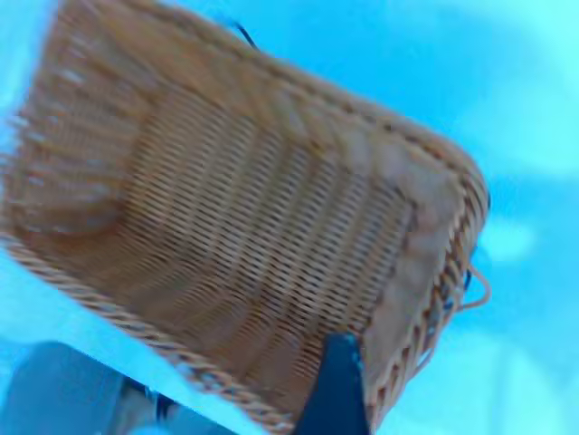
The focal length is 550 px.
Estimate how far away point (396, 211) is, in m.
0.402
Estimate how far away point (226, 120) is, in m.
0.442
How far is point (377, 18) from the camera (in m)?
0.422
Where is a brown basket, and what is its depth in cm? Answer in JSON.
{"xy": [244, 227], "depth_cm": 44.3}
